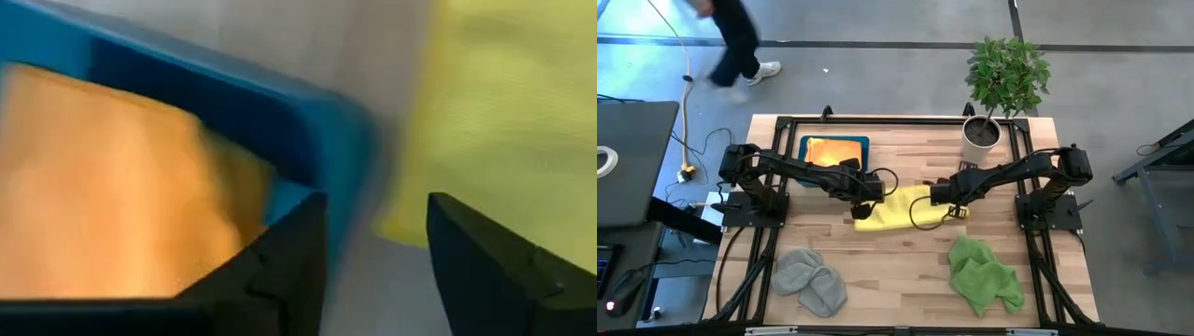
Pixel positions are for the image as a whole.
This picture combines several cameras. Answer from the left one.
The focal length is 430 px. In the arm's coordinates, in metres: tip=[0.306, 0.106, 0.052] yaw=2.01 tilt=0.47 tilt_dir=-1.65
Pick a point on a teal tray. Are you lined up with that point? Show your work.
Teal tray: pixel (185, 83)
Spot straight below the gripper: (437, 171)
Error right in the picture ~ -0.106 m
Error up in the picture ~ 0.034 m
Picture right, in the arm's axes = (cos(yaw), sin(yaw)) = (cos(2.01), sin(2.01)) = (-0.425, 0.905)
Picture up, in the arm's axes = (-sin(yaw), cos(yaw)) = (-0.905, -0.425)
Move = error right * picture right + error up * picture up = -0.106 * (-0.425, 0.905) + 0.034 * (-0.905, -0.425) = (0.014, -0.110) m
Goal = tip + move = (0.306, 0.106) + (0.014, -0.110) = (0.320, -0.004) m
Length of the move = sqrt(0.014**2 + (-0.110)**2) = 0.111 m
Lined up (within 0.02 m)? 0.111 >= 0.02, so no
